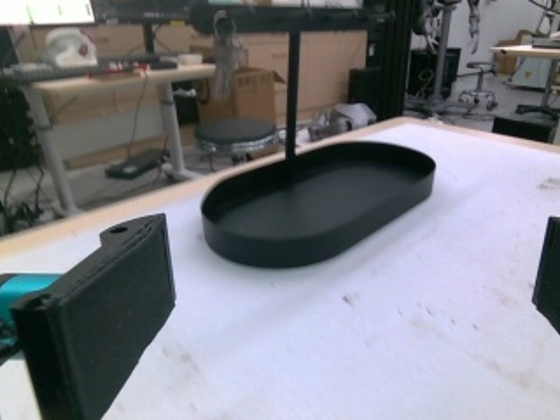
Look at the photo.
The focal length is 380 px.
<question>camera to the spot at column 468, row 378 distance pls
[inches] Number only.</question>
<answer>8.1</answer>
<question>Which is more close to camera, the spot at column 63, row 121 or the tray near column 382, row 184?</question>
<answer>tray near column 382, row 184</answer>
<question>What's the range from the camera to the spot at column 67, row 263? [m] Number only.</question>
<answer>0.329</answer>
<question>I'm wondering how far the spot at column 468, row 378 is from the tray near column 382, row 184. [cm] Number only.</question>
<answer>28.4</answer>
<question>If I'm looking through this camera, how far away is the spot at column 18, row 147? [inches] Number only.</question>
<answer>90.9</answer>
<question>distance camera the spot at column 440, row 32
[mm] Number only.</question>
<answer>3458</answer>
